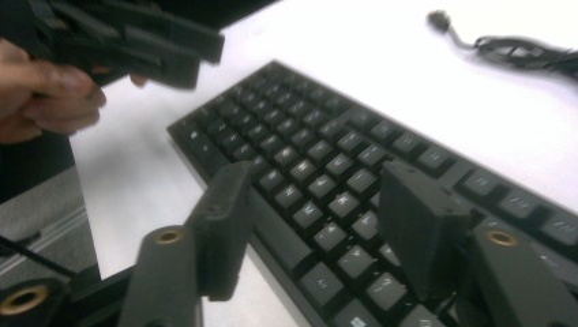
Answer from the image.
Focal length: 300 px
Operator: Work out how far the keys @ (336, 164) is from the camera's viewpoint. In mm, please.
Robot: 189
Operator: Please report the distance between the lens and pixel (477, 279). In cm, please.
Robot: 6
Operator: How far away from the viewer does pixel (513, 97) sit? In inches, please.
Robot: 9
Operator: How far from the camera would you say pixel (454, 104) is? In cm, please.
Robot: 23
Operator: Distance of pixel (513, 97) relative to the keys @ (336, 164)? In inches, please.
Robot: 6
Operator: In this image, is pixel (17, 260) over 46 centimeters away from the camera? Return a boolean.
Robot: True
